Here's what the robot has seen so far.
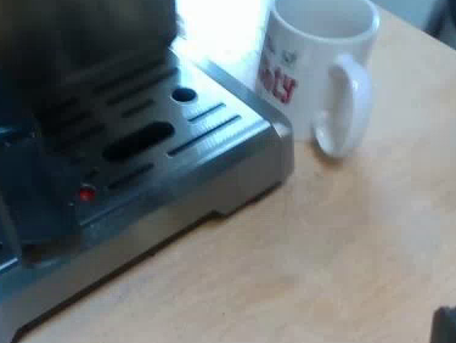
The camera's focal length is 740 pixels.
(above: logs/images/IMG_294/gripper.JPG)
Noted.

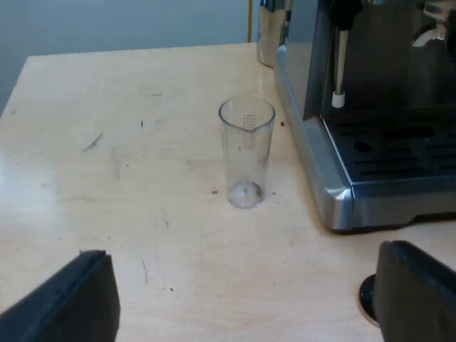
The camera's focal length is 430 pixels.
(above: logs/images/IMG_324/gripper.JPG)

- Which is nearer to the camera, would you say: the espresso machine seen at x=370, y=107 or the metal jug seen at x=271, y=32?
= espresso machine
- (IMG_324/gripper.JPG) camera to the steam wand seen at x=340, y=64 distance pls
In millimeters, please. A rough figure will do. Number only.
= 425
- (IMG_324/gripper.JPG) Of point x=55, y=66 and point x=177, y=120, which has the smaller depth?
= point x=177, y=120
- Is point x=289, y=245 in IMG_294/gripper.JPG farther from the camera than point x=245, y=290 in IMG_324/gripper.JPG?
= yes
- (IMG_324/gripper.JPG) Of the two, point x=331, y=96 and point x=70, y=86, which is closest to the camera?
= point x=331, y=96
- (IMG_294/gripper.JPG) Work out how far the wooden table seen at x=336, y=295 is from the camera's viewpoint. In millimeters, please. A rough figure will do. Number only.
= 476
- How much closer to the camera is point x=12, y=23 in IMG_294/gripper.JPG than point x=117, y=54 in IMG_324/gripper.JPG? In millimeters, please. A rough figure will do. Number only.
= 269
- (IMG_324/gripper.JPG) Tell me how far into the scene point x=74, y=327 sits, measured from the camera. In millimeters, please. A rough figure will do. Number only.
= 93
